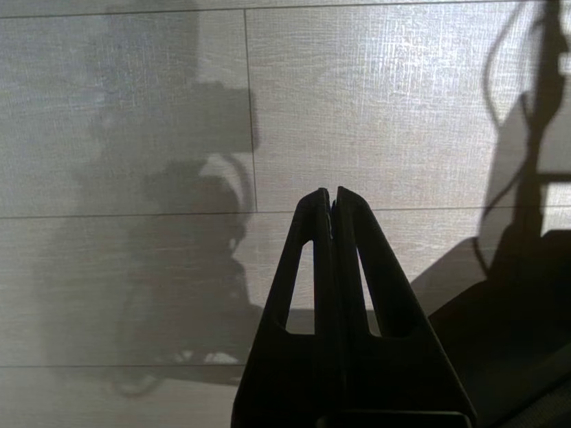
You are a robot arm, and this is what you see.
Q: How far off is the surface at (537, 390) from whoever took this picture? I need it in centimetres.
A: 31.6 cm
Q: Camera-to-surface at (212, 165) range? I need it in centimetres.
A: 44.9 cm
Q: Next, the distance between the surface at (537, 390) and the surface at (207, 318). I need it in centimetres.
A: 33.5 cm
Q: What's the distance from my viewpoint to the surface at (207, 318)? I need it in centimetres.
A: 51.4 cm
